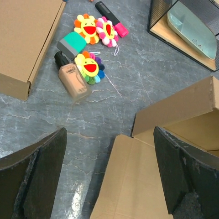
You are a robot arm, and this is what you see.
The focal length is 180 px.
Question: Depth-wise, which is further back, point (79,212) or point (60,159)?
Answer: point (79,212)

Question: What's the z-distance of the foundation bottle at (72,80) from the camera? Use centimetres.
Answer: 33.0 centimeters

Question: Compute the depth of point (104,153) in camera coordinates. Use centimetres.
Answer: 35.1 centimeters

